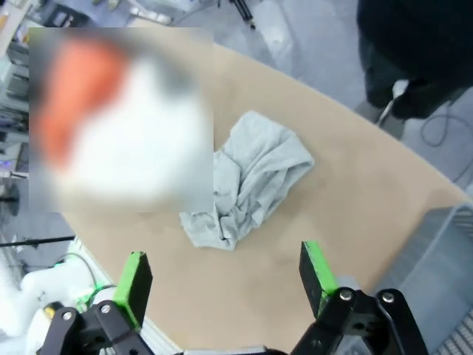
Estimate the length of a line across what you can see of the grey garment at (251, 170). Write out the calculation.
True span ≈ 26.6 cm
Edge pixels: (191, 240), (287, 129)
Apparent span = √((287 − 191)² + (240 − 129)²) = 147 px
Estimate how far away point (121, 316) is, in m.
0.087
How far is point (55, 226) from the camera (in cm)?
199.7
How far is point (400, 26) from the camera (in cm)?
36.5
